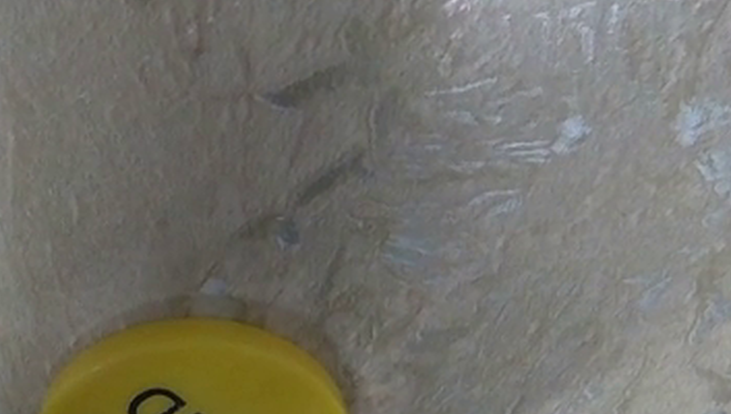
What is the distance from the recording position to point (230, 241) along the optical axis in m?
0.121

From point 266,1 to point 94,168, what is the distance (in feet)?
0.098

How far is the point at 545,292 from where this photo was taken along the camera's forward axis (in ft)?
0.442

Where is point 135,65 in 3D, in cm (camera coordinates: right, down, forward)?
(-2.8, -1.7, 10.7)

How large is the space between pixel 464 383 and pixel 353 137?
0.047 m

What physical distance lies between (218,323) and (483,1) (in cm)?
5.5

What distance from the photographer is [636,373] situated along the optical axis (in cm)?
14.6

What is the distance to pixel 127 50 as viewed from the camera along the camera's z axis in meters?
0.106

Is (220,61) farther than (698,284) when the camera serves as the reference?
No

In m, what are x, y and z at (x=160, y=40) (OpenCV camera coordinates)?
(-0.024, -0.019, 0.106)

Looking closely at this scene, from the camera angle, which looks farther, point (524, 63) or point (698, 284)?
point (698, 284)

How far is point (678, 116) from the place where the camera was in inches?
4.86

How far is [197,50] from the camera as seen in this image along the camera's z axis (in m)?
0.108

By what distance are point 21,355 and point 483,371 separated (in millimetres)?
70

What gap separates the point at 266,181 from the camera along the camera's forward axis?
118 mm

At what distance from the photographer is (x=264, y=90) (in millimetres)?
112

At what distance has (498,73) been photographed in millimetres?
116

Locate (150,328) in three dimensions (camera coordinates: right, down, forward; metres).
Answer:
(-0.031, 0.017, 0.125)

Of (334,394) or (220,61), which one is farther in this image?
(334,394)

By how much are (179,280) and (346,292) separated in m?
0.024

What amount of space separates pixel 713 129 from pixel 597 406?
48 millimetres
